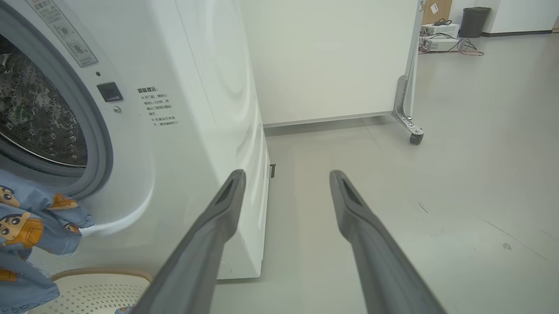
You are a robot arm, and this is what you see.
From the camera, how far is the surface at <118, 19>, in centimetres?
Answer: 18.1 cm
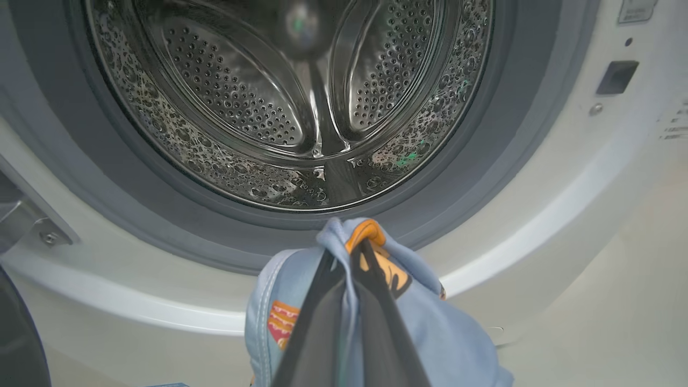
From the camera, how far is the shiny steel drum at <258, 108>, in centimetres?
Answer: 45.4 cm
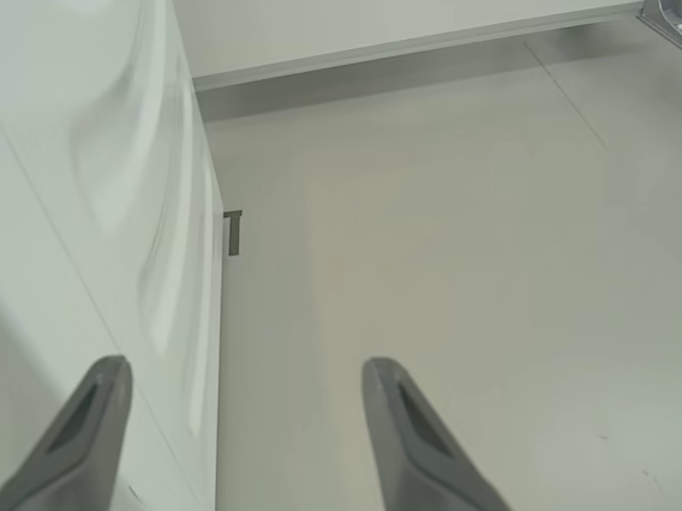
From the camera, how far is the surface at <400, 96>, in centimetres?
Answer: 94.7 cm
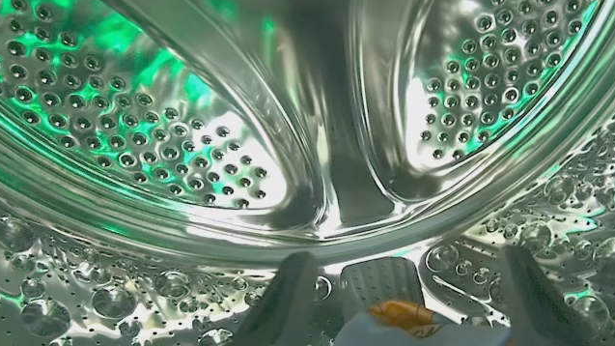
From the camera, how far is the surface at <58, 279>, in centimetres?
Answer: 34.0 cm
